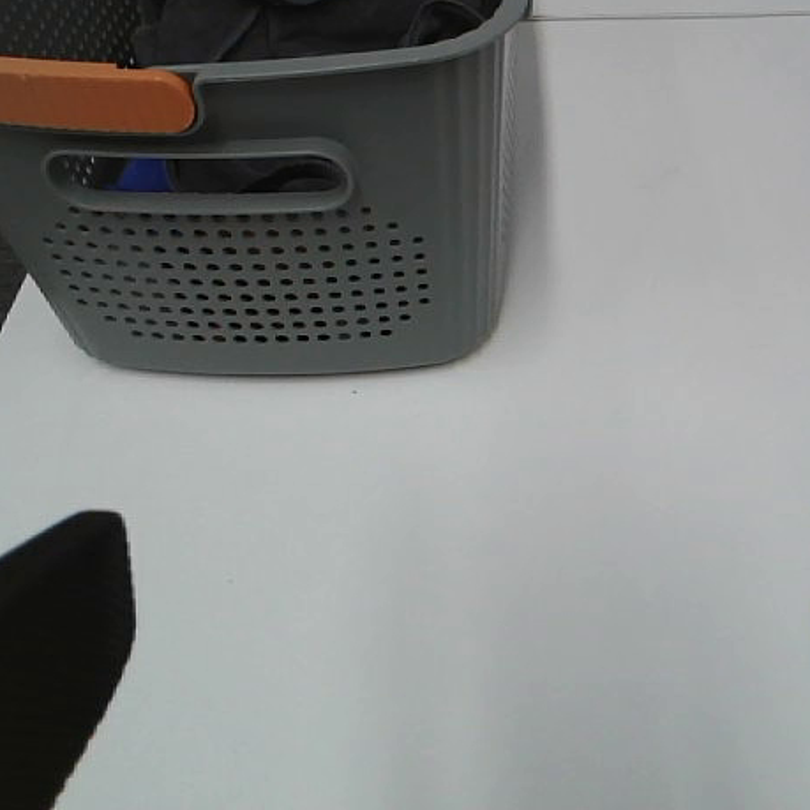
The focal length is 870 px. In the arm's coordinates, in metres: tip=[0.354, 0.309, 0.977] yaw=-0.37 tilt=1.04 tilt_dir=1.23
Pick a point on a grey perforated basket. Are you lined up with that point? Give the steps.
Grey perforated basket: pixel (279, 263)
Where the gripper would land if lowered vertically: below the picture
Offset right in the picture ≈ -0.091 m
Offset up in the picture ≈ 0.205 m
Picture right, in the arm's axes = (cos(yaw), sin(yaw)) = (cos(-0.37), sin(-0.37)) = (0.932, -0.362)
Picture up, in the arm's axes = (-sin(yaw), cos(yaw)) = (0.362, 0.932)
Move = offset right · picture right + offset up · picture up = -0.091 · (0.932, -0.362) + 0.205 · (0.362, 0.932) = (-0.011, 0.224) m
New position = tip + move = (0.354, 0.309) + (-0.011, 0.224) = (0.343, 0.533) m
Distance to move = √((-0.011)² + 0.224²) = 0.224 m
Lined up (within 0.02 m)? 0.224 ≥ 0.02, so no
